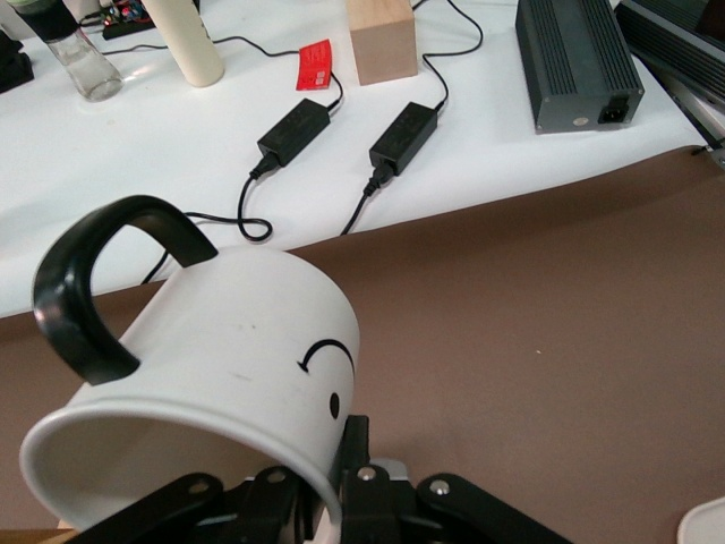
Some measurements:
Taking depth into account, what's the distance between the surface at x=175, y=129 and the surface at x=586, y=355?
Roughly 66.5 cm.
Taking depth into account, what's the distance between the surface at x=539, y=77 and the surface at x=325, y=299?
Roughly 54.6 cm.
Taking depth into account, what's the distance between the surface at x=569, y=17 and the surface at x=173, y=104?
Roughly 62.6 cm.
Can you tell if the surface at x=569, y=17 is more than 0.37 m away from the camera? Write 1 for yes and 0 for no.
1
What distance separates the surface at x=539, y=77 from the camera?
Roughly 57.0 cm.
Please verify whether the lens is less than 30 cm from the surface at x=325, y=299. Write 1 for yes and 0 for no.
1
